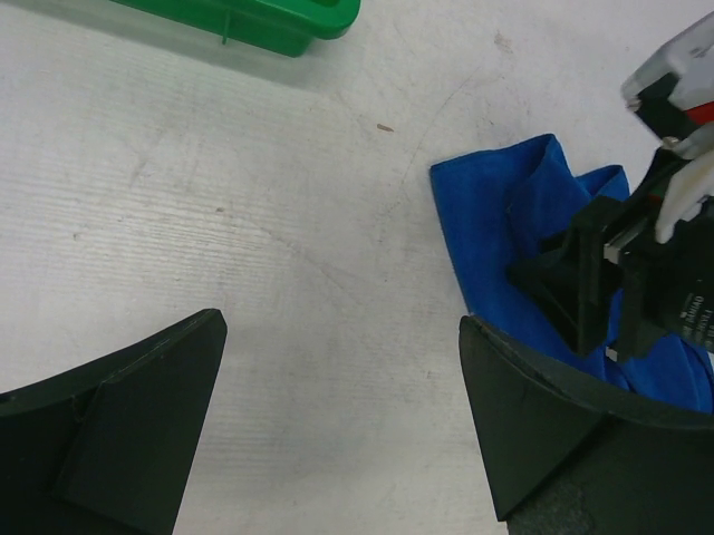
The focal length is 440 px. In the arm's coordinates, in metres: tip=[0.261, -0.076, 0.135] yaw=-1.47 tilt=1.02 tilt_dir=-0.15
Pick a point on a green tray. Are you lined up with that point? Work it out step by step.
Green tray: at (281, 27)
Where the gripper would land if lowered straight down: (272, 316)
Offset right in the picture ≈ -0.008 m (measured parallel to the ground, though from here the point appears right of the landing spot)
Offset up in the picture ≈ 0.151 m
Picture right, in the arm's axes = (cos(yaw), sin(yaw)) = (cos(-1.47), sin(-1.47)) = (0.101, -0.995)
Picture up, in the arm's axes = (-sin(yaw), cos(yaw)) = (0.995, 0.101)
Move = offset right * picture right + offset up * picture up = -0.008 * (0.101, -0.995) + 0.151 * (0.995, 0.101) = (0.149, 0.023) m
Goal = tip + move = (0.261, -0.076) + (0.149, 0.023) = (0.410, -0.053) m
Length of the move = sqrt(0.149^2 + 0.023^2) = 0.151 m
Lined up (within 0.02 m)? 0.151 >= 0.02, so no
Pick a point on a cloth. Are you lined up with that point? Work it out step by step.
Cloth: at (504, 200)
Where the gripper would land if lowered straight down: (272, 316)
Offset right in the picture ≈ 0.168 m
Offset up in the picture ≈ 0.085 m
Picture right, in the arm's axes = (cos(yaw), sin(yaw)) = (cos(-1.47), sin(-1.47)) = (0.101, -0.995)
Picture up, in the arm's axes = (-sin(yaw), cos(yaw)) = (0.995, 0.101)
Move = offset right * picture right + offset up * picture up = 0.168 * (0.101, -0.995) + 0.085 * (0.995, 0.101) = (0.102, -0.159) m
Goal = tip + move = (0.261, -0.076) + (0.102, -0.159) = (0.363, -0.235) m
Length of the move = sqrt(0.102^2 + (-0.159)^2) = 0.189 m
Lined up (within 0.02 m)? 0.189 >= 0.02, so no
